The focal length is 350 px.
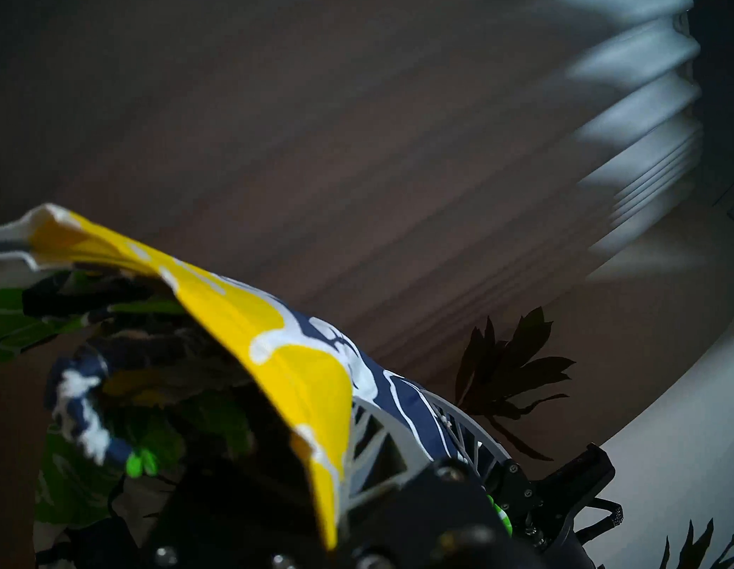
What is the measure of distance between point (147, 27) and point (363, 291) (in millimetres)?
809

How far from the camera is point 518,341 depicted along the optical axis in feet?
3.854

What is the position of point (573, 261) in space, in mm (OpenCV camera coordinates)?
(874, -103, 1434)

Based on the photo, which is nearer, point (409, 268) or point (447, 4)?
point (447, 4)

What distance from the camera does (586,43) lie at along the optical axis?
2.981 feet

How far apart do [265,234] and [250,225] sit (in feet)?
0.147

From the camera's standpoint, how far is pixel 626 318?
4.421 feet

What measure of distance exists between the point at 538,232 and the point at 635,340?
0.606m

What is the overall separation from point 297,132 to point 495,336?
45.98 inches

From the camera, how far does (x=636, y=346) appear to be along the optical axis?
1.262m

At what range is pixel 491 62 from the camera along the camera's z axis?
827 millimetres

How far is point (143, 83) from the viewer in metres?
0.564

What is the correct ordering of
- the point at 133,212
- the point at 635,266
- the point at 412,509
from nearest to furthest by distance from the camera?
the point at 412,509 < the point at 133,212 < the point at 635,266

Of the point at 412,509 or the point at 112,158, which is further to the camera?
the point at 112,158

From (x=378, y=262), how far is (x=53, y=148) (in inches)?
32.05

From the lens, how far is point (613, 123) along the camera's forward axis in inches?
44.02

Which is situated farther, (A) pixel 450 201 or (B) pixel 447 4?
(A) pixel 450 201

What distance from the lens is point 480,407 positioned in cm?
116.8

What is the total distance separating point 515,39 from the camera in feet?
2.687

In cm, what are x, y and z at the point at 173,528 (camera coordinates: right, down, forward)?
(-3.7, 4.8, 5.6)

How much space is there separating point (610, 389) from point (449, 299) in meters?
0.688

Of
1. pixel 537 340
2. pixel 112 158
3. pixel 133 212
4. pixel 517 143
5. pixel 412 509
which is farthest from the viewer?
pixel 537 340

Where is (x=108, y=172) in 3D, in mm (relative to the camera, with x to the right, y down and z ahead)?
(-517, -232, 611)
